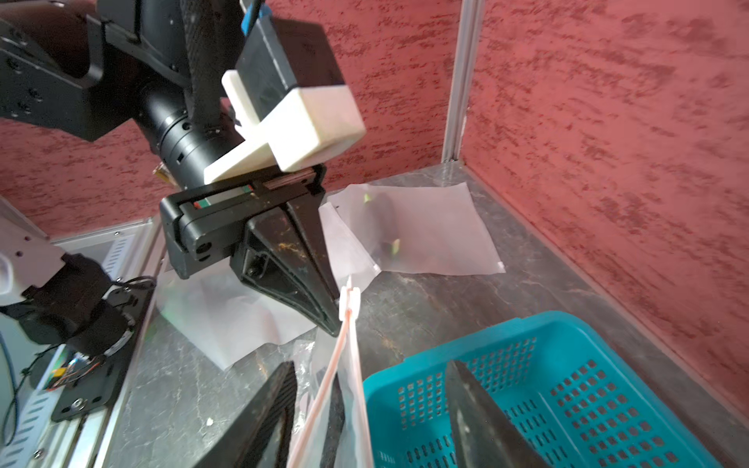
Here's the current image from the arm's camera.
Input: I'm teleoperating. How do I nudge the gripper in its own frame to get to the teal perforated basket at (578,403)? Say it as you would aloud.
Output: Right two hundred twenty-seven millimetres; down two hundred millimetres; forward one hundred seventeen millimetres
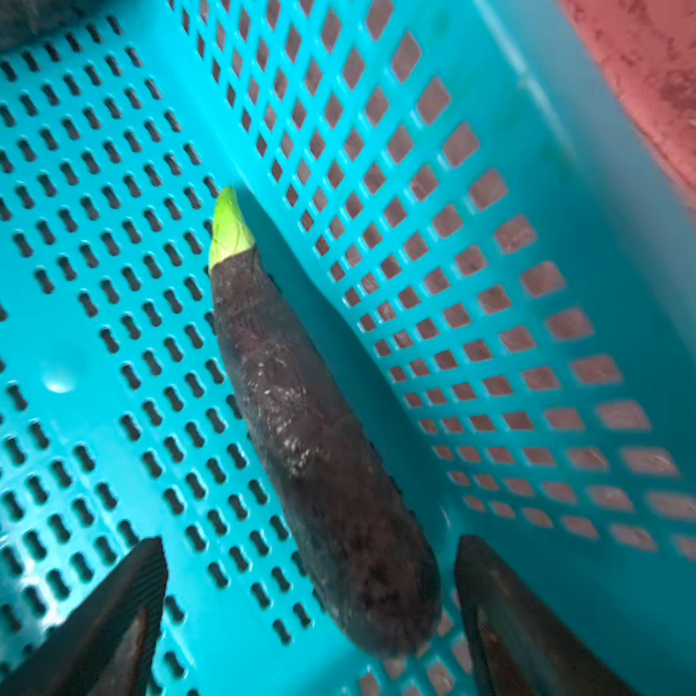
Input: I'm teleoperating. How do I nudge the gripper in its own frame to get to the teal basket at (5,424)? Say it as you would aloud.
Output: Left one hundred ten millimetres; up zero millimetres; forward forty-nine millimetres
